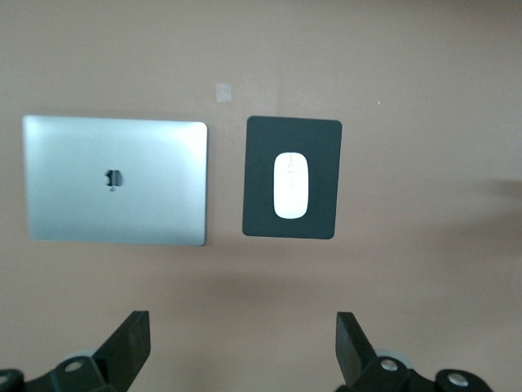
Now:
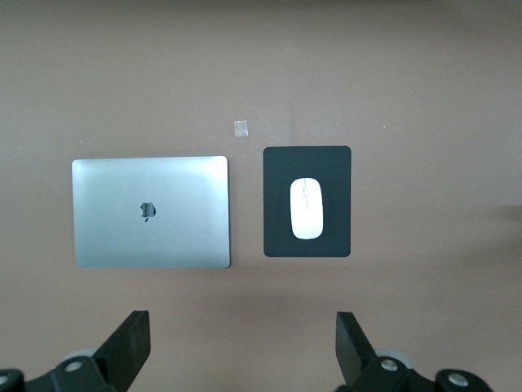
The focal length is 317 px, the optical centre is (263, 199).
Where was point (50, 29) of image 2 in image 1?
out of view
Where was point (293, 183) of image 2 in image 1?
[277, 157]
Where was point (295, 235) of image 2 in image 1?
[277, 214]
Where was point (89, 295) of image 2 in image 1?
[43, 270]
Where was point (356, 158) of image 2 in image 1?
[347, 134]
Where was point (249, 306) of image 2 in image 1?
[223, 287]
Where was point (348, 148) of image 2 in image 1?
[339, 122]
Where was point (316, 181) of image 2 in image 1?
[303, 157]
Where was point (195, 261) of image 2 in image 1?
[166, 237]
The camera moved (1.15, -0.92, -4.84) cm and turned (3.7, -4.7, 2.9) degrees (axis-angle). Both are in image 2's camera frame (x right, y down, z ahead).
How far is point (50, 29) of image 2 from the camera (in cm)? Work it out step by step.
Same point in image 1: out of view, so can't triangulate
Depth by eye: about 60.7 cm
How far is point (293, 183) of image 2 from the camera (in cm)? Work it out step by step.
Same point in image 1: (277, 157)
Lens distortion: small
With the camera's turn undone = (277, 157) rotated by (-3.7, 4.7, -2.9) degrees = (301, 176)
Shift in x = 301 - 293 = 8 px, too small to triangulate
Depth by eye: about 59.0 cm
